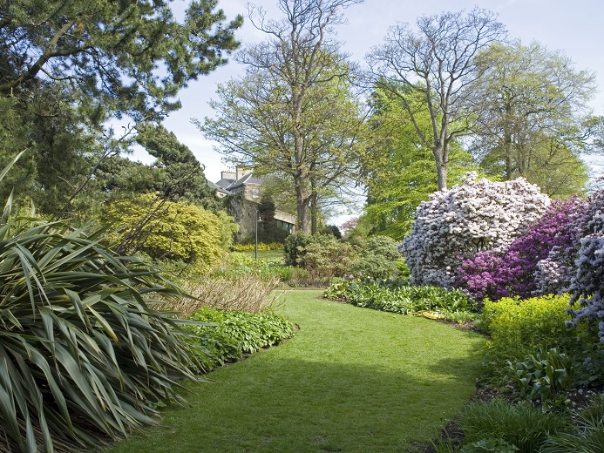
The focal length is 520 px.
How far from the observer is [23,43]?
10251 mm

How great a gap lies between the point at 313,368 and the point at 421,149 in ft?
81.1

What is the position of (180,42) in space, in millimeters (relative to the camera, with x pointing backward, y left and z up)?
(-10650, 2492, 3793)

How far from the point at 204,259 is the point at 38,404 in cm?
1248

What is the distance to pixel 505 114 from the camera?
26166 millimetres

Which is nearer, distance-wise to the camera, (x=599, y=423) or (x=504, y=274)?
(x=599, y=423)

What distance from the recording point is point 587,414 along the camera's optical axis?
3.96 meters

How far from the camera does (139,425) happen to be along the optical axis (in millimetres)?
4271

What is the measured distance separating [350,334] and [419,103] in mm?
22767

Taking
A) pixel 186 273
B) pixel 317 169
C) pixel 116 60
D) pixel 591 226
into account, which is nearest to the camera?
pixel 591 226

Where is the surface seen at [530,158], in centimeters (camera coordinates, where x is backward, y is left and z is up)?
(-2817, -1254, 371)

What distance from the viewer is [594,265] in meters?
4.83

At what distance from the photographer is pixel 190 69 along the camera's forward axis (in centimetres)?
1078

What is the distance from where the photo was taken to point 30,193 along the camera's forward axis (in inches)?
368

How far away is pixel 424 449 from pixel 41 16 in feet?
27.5

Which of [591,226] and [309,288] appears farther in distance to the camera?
[309,288]

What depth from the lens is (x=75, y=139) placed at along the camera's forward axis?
10190mm

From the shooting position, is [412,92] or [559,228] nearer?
[559,228]

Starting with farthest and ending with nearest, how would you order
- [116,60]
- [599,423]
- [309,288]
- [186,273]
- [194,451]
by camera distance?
1. [309,288]
2. [186,273]
3. [116,60]
4. [194,451]
5. [599,423]

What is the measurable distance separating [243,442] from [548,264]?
7.15 m

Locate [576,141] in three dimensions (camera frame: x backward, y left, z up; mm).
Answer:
(-28247, -15134, 4684)

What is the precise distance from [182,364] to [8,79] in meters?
8.25

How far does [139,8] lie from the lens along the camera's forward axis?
9.42 metres
